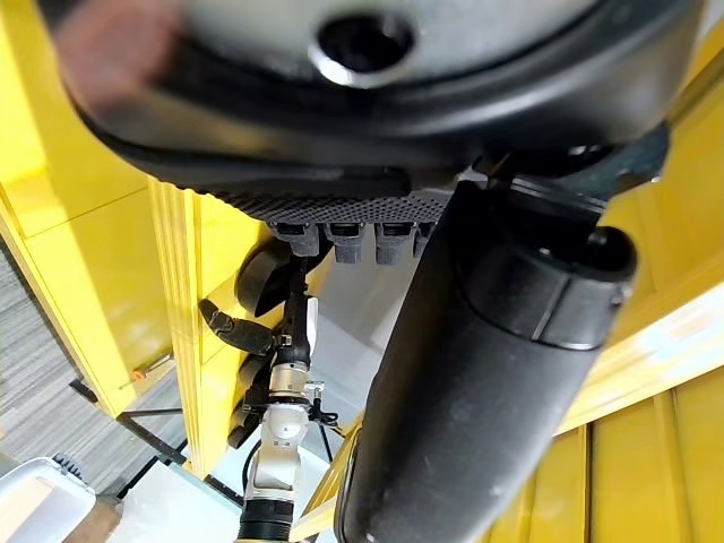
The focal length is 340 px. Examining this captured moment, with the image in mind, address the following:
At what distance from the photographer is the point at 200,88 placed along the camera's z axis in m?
0.046

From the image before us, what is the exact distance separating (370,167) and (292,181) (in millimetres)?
15

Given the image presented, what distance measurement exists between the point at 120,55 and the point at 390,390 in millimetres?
72

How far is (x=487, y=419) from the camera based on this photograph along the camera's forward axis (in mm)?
66

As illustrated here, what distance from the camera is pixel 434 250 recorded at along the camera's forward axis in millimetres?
66

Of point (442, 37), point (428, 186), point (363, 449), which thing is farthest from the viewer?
point (363, 449)

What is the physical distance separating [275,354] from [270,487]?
150 millimetres

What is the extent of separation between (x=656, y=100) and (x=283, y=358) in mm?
425

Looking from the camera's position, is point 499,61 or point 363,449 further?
point 363,449

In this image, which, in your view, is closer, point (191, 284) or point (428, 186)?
point (428, 186)

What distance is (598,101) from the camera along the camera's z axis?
4.4 cm

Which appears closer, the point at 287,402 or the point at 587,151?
the point at 587,151

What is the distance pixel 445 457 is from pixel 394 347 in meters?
0.025

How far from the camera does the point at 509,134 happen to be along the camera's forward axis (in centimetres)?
4.9

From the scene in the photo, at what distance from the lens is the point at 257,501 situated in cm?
39.4

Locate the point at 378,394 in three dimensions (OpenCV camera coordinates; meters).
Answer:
(0.000, 0.025, 0.083)

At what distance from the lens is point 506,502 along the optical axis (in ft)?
0.248

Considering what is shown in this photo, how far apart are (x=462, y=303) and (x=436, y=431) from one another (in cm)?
2.8

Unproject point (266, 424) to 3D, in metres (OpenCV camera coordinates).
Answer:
(-0.134, 0.160, 0.407)

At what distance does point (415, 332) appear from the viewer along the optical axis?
0.070 metres

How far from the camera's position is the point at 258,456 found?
1.333 ft

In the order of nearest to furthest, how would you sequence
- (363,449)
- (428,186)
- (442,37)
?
(442,37) < (428,186) < (363,449)

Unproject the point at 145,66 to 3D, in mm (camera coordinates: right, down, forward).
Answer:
(-30, -29, 44)
